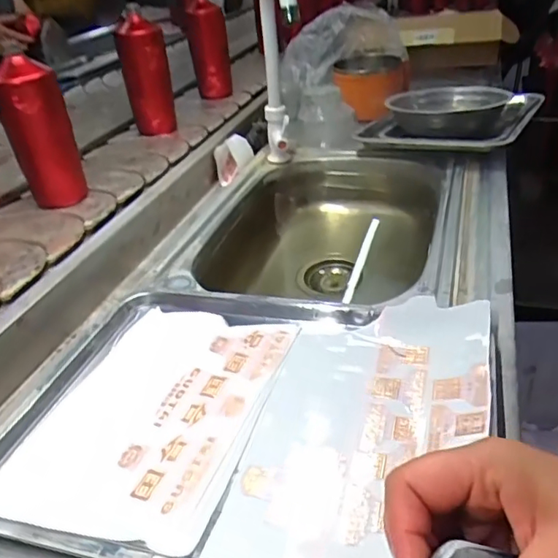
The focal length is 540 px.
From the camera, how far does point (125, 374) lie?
0.512 metres

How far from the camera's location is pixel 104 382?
0.500 metres

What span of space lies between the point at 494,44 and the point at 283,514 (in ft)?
3.653

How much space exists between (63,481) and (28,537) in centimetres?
5.5

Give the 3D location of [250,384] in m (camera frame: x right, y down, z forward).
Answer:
(-0.025, 0.093, 0.477)

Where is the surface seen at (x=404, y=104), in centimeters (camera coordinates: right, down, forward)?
(22.5, -31.2, 95.4)

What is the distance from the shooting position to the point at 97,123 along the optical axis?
104.9 cm

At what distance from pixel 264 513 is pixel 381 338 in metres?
0.194

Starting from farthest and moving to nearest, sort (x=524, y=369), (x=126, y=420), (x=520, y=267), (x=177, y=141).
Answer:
(x=520, y=267), (x=524, y=369), (x=177, y=141), (x=126, y=420)

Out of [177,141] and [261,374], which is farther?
[177,141]

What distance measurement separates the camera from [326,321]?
0.525 meters

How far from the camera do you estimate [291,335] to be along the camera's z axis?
528mm

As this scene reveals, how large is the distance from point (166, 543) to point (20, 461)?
0.155m

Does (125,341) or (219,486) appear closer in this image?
(219,486)

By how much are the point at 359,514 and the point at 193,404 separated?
172 millimetres

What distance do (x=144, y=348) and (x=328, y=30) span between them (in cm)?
71.8

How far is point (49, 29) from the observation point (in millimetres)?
1453

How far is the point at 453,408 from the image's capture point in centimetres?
41.1

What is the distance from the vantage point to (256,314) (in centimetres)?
55.2

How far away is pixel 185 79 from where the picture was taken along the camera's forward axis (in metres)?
1.210

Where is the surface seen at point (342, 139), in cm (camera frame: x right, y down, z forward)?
(10.9, -23.7, 91.3)

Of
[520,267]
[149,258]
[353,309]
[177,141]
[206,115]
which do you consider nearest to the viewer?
[353,309]

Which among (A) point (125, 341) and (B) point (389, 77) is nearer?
(A) point (125, 341)
